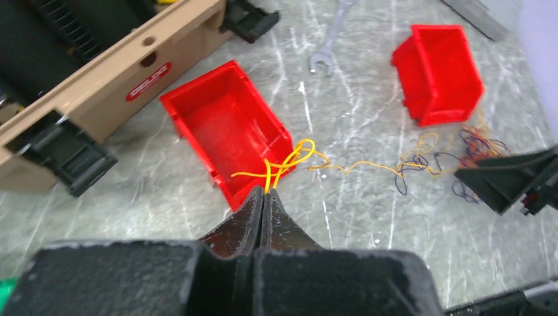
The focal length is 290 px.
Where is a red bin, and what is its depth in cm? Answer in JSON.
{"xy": [454, 95], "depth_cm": 56.6}
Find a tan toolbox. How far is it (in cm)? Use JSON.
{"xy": [109, 89], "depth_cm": 27.1}
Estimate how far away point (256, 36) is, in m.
0.341
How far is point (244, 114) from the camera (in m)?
0.469
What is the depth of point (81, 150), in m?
0.281
